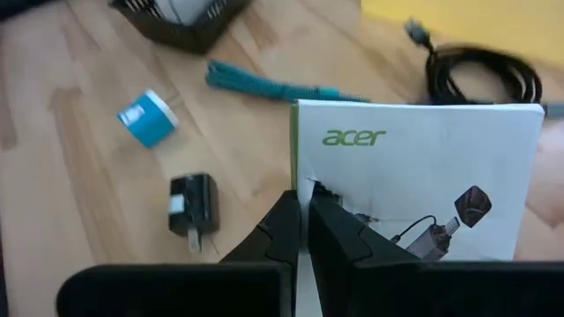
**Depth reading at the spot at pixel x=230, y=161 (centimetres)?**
around 25.4 centimetres

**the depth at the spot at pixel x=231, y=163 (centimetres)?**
around 25.3 centimetres

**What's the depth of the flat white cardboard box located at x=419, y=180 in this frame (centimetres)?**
around 10.4 centimetres

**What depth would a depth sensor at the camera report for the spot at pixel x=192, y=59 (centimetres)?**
around 32.3 centimetres

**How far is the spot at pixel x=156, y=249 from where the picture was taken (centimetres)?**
around 22.2 centimetres

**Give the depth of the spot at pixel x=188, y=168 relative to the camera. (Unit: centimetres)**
around 25.5 centimetres

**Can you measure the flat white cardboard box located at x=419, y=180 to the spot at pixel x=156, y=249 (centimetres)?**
around 19.9 centimetres

